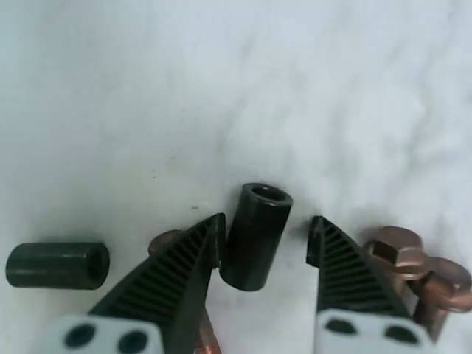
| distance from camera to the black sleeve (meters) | 0.125 |
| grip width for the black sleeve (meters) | 0.019 |
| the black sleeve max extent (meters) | 0.042 |
